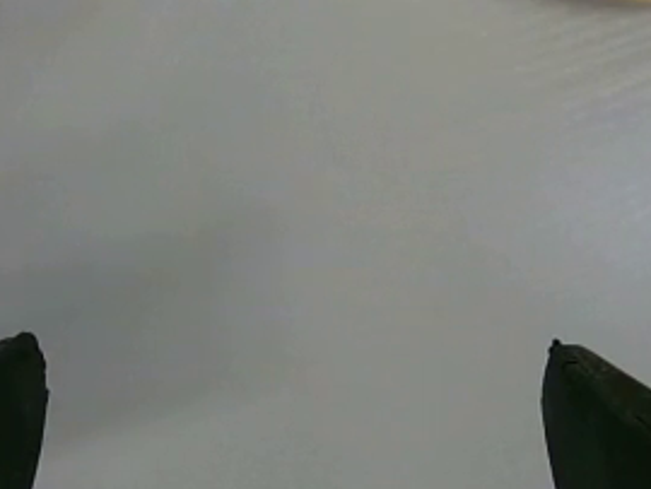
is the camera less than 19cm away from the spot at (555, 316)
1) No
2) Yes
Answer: 1
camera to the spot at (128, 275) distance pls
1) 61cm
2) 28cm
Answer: 2
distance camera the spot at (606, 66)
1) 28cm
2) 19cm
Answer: 1
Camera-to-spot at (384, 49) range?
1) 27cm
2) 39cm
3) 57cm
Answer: 1
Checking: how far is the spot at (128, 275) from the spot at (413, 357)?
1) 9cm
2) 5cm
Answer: 1
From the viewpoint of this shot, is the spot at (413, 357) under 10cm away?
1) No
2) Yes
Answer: 1
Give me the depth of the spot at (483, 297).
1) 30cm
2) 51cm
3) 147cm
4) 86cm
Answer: 1
